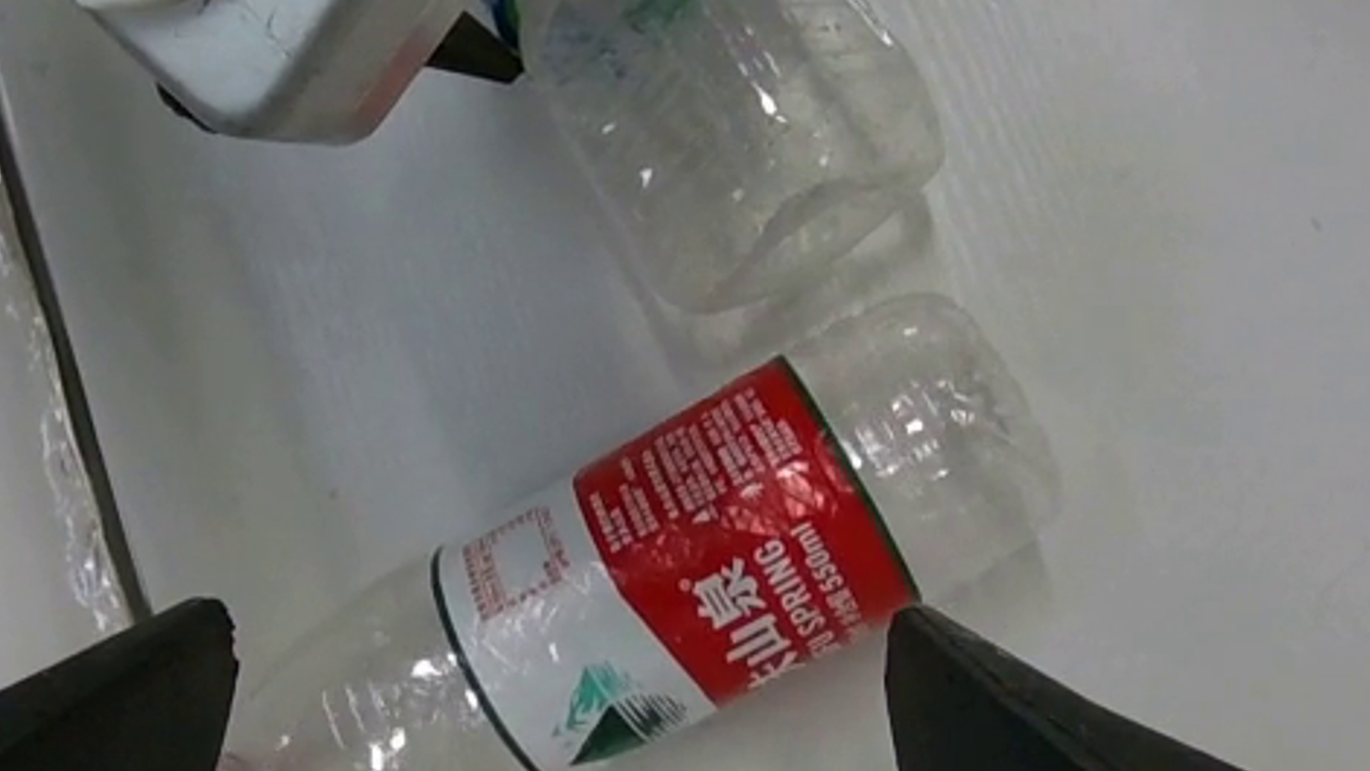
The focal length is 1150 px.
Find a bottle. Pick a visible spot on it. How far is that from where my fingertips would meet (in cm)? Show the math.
Where the fingertips would meet: at (554, 630), depth ≈ 14.9 cm
Bottle: at (868, 469), depth ≈ 23.8 cm
Ahead = object depth − fingertip depth = 23.8 − 14.9 = 8.9 cm
Right of the fingertips ≈ 6.2 cm
Down from the fingertips ≈ -2.2 cm
Straight-line distance = √(ahead² + right² + down²) = √(8.9² + 6.2² + (-2.2)²) = 11.1 cm
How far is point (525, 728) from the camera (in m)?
0.23
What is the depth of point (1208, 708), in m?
0.27
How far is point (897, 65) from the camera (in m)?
0.25
